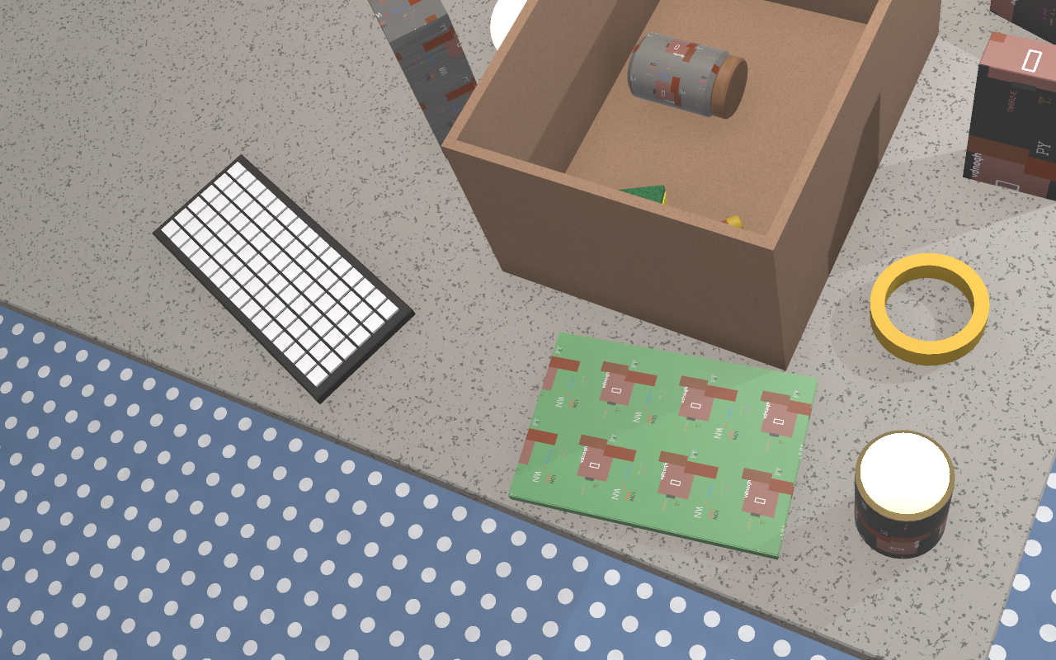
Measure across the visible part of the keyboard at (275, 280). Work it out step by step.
True size ≈ 12.8 cm
Endpoints: (237, 319), (326, 231)
Apparent size = sqrt((326 - 237)^2 + (319 - 231)^2) = 125 px
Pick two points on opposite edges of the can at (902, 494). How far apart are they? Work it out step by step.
True size ≈ 7.1 cm
Endpoints: (855, 494), (951, 494)
Apparent size = 951 - 855 = 96 px
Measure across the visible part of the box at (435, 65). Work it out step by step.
True size ≈ 6.1 cm
Endpoints: (407, 79), (463, 52)
Apparent size = sqrt((463 - 407)^2 + (79 - 52)^2) = 62 px
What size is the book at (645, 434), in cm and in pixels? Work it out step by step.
True size ≈ 24.5 cm
Endpoints: (534, 409), (798, 469)
Apparent size = sqrt((798 - 534)^2 + (469 - 409)^2) = 271 px
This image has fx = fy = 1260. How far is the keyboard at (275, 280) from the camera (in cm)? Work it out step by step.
Distance = focal length * true size / apparent size = 1260 * 12.8 / 125 = 129.0 cm
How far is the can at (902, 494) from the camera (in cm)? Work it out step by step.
Distance = focal length * true size / apparent size = 1260 * 7.1 / 96 = 93.2 cm
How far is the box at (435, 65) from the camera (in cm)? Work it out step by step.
Distance = focal length * true size / apparent size = 1260 * 6.1 / 62 = 124.0 cm
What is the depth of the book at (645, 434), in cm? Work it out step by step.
Distance = focal length * true size / apparent size = 1260 * 24.5 / 271 = 113.9 cm
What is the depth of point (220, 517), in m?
2.119
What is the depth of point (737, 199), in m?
1.237
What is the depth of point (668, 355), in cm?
116.9
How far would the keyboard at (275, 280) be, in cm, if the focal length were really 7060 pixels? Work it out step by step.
Distance = focal length * true size / apparent size = 7060 * 12.8 / 125 = 722.9 cm
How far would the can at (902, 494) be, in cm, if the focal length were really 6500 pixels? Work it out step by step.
Distance = focal length * true size / apparent size = 6500 * 7.1 / 96 = 480.7 cm
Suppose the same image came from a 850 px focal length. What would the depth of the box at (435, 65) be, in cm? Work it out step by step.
Distance = focal length * true size / apparent size = 850 * 6.1 / 62 = 83.6 cm
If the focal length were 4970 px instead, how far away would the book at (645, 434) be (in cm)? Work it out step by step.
Distance = focal length * true size / apparent size = 4970 * 24.5 / 271 = 449.3 cm
